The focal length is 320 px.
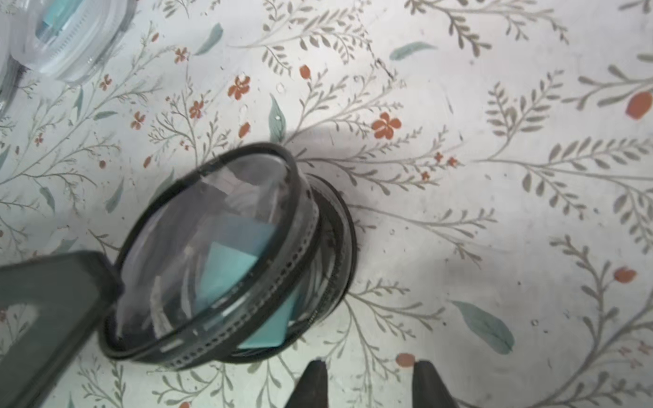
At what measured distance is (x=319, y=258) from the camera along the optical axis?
0.128 meters

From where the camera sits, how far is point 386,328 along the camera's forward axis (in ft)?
0.451

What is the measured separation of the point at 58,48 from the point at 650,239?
1.254ft

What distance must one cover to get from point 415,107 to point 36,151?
1.106 feet

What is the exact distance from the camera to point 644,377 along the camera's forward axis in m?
0.093

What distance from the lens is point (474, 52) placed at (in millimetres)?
142

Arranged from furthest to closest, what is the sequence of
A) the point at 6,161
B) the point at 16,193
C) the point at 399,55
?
the point at 6,161, the point at 16,193, the point at 399,55

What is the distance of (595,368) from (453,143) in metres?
0.096

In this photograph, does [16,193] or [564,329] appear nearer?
[564,329]

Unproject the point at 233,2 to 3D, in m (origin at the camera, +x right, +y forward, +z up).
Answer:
(-0.064, 0.232, 0.132)

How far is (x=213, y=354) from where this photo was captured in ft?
0.382

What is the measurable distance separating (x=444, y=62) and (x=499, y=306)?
0.108 metres

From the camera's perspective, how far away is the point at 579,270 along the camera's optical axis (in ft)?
0.350

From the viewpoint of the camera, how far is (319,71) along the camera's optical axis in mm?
184

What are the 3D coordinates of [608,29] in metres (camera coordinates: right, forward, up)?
(0.117, 0.116, 0.068)

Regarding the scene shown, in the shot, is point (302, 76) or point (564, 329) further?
point (302, 76)

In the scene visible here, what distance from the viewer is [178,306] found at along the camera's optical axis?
4.78 inches

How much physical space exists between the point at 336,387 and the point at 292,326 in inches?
1.48

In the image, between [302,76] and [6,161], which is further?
[6,161]

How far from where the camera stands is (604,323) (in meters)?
0.100

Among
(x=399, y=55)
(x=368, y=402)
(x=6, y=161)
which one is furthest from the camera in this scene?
(x=6, y=161)

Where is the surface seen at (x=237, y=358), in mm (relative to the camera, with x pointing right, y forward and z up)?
(-38, 146, -63)

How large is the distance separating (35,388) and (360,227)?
115 millimetres
